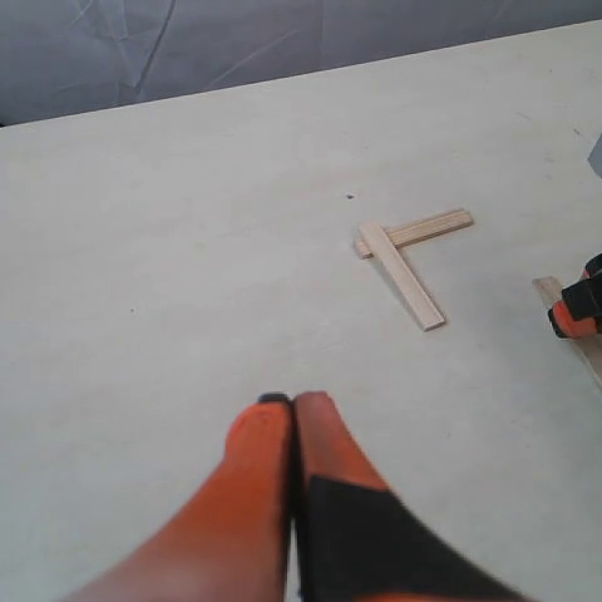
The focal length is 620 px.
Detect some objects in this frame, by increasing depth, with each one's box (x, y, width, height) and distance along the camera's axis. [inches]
wooden block: [360, 222, 85, 109], 21.1 in
wooden block: [355, 208, 119, 50], 21.4 in

